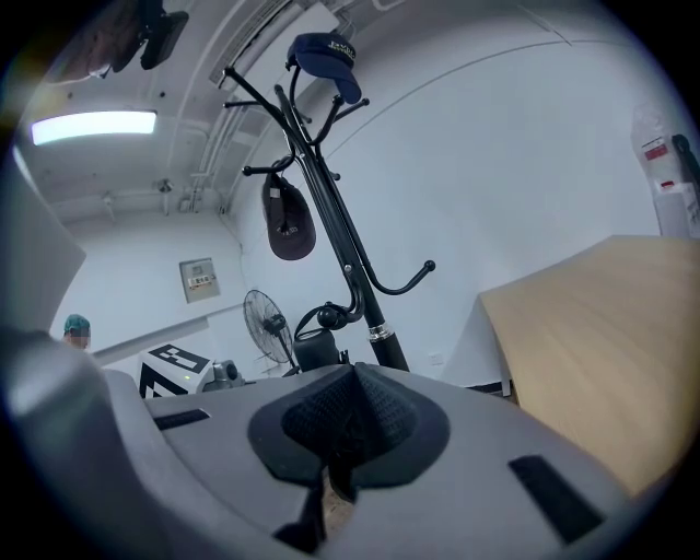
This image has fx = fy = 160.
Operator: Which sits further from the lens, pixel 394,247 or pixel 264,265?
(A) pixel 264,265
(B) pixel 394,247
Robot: A
